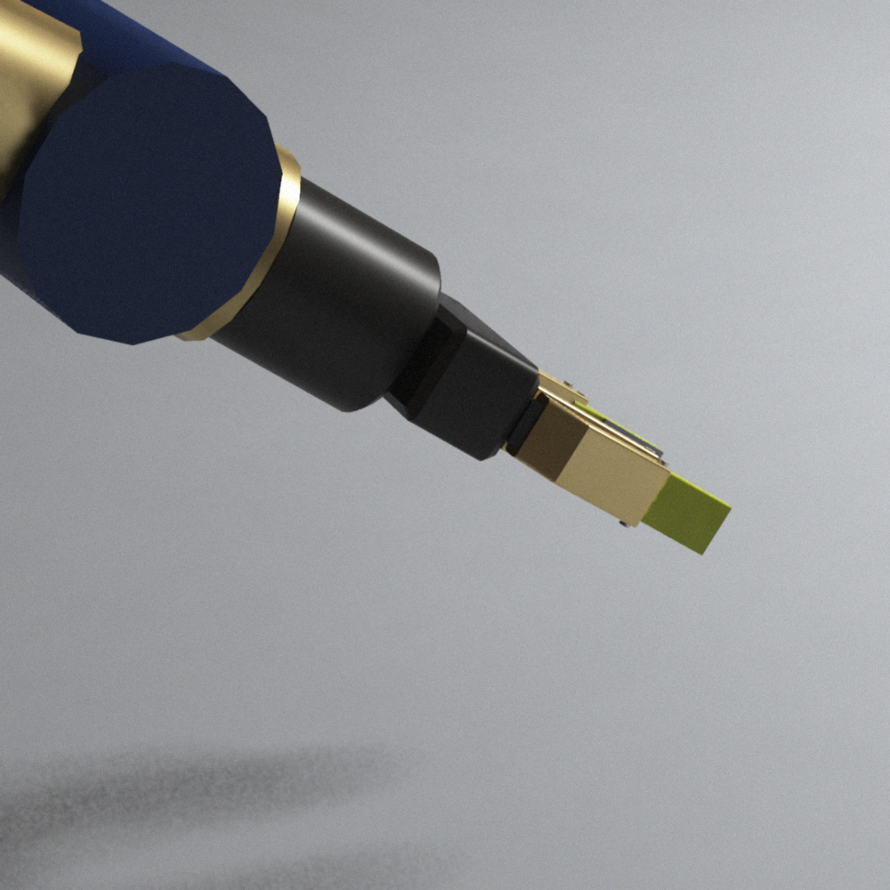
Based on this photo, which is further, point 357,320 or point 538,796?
point 538,796

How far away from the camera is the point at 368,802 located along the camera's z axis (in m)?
1.58

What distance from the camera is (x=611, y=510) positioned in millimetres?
1500

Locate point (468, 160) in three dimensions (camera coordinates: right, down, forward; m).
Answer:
(0.013, -0.160, 2.226)

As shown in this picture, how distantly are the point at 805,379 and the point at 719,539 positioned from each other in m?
0.18

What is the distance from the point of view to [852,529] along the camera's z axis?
70.58 inches

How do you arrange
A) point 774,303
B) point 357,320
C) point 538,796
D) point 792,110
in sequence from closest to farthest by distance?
point 357,320
point 538,796
point 774,303
point 792,110

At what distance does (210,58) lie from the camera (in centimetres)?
239.3

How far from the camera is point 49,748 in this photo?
163.1cm

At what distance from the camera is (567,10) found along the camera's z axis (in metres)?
2.46

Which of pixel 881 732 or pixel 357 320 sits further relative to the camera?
pixel 881 732

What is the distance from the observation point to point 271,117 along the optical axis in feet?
7.54

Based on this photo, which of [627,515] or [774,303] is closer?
[627,515]

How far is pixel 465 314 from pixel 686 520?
11.7 centimetres

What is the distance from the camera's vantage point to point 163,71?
139.4 cm

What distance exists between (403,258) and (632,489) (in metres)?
0.12

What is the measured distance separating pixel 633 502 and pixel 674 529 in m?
0.03

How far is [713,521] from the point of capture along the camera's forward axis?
1.53 metres

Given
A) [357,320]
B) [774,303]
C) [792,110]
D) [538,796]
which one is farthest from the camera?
[792,110]

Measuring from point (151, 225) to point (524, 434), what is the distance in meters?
0.17

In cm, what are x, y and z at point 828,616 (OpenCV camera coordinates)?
(16.6, 7.4, 171.8)

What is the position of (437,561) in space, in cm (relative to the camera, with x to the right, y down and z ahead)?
(-0.3, 5.2, 177.6)

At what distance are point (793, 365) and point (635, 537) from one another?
20.5 centimetres
